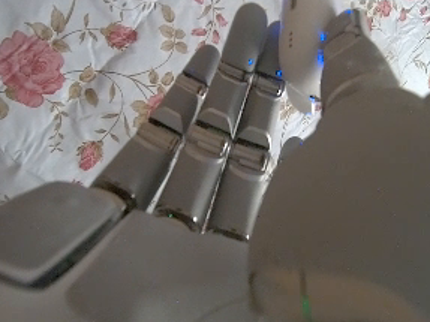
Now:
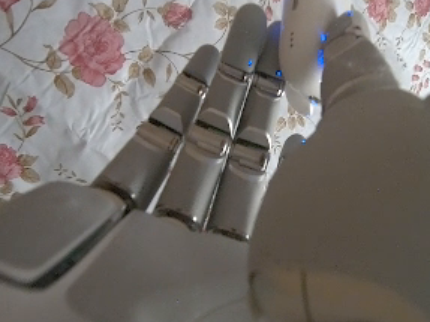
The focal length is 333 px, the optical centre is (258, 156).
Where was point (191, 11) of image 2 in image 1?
[135, 32]
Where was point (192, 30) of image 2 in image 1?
[137, 51]
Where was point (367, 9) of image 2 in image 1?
hidden
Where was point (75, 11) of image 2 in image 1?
[10, 30]
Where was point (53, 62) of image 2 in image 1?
out of view
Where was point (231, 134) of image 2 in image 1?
moved
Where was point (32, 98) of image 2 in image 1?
out of view
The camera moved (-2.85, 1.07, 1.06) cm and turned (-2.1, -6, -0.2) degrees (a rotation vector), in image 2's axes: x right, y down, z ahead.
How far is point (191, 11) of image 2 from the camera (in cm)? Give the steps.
Match in image 1: (135, 32)
Lens distortion: small, but non-square pixels can throw off triangulation
Depth by eye ≈ 49.3 cm
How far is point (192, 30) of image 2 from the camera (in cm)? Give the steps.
Match in image 1: (137, 51)
Lens distortion: small, but non-square pixels can throw off triangulation
Depth by eye ≈ 50.1 cm
